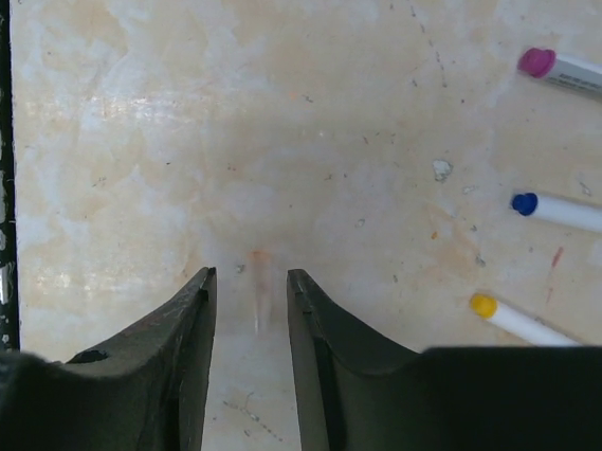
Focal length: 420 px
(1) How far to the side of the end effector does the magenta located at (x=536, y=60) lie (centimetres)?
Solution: It's 10.7cm right.
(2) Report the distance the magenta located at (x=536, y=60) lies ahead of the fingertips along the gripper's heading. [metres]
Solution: About 0.063m along the axis.
